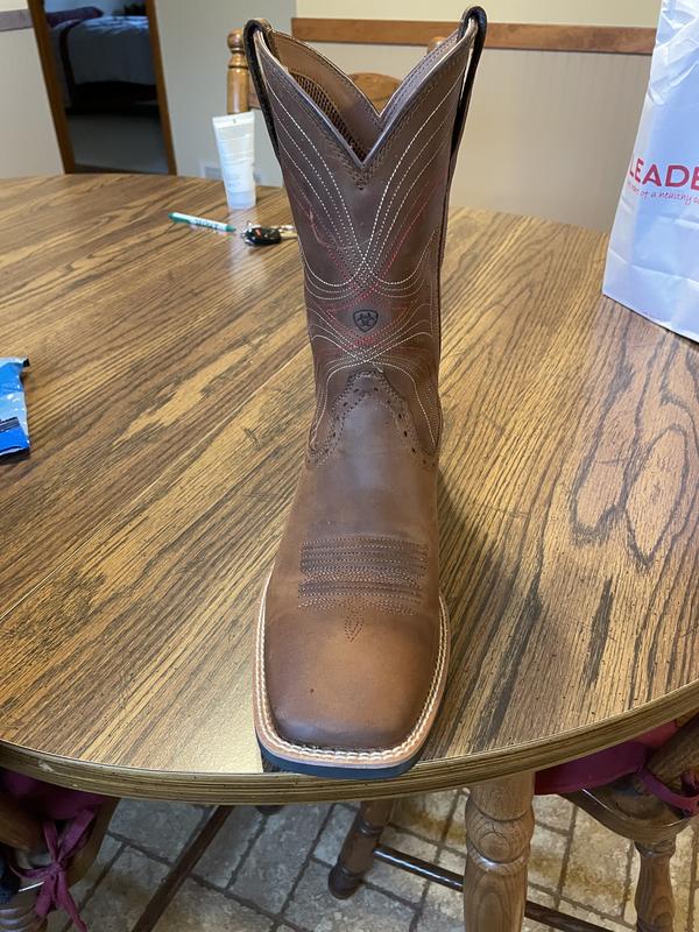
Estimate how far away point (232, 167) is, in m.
1.221
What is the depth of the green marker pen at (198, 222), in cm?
119.7
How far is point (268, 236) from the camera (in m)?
1.137
